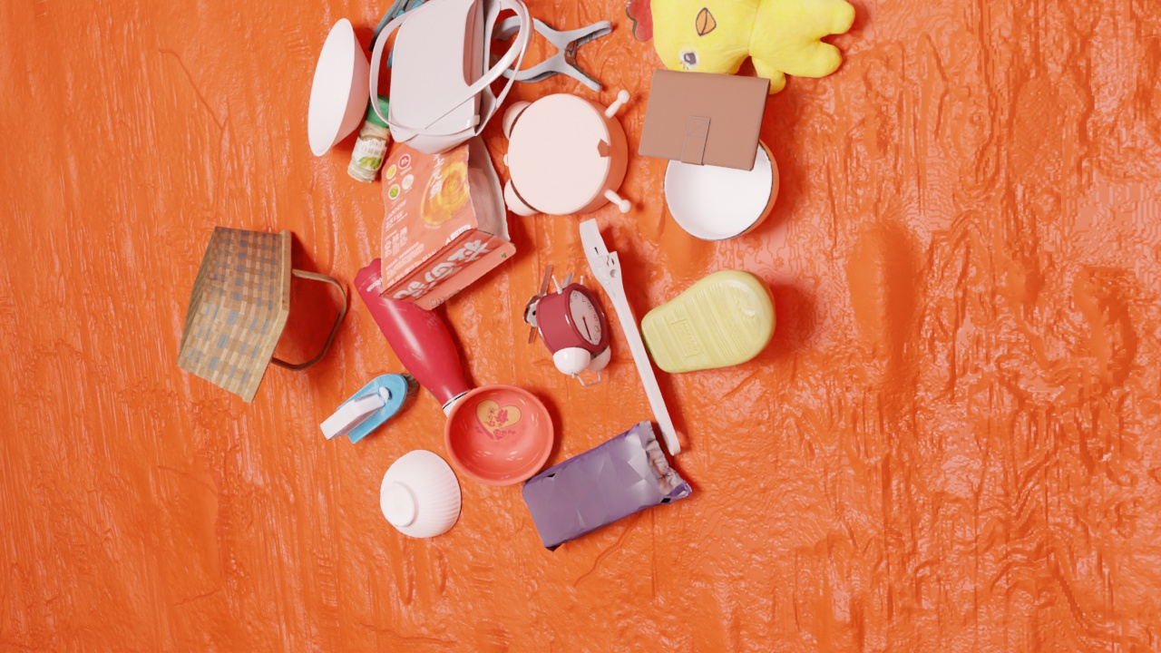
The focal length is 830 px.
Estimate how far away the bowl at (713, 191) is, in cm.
83.5
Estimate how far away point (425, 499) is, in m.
1.071
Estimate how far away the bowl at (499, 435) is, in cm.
100.5
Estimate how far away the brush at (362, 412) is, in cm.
111.2
